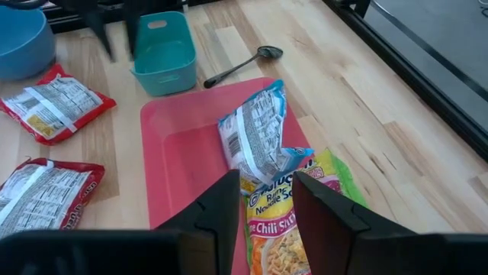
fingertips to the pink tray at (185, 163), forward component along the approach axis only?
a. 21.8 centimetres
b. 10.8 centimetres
a
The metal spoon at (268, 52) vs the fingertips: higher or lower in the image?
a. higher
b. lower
a
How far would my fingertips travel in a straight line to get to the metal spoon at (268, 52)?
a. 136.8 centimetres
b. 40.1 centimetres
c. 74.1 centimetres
b
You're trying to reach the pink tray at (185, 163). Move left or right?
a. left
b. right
a
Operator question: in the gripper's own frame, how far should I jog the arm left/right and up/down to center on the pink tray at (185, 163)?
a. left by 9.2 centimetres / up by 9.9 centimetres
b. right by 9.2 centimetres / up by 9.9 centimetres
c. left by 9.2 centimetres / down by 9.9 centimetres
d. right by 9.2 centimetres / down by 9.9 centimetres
c
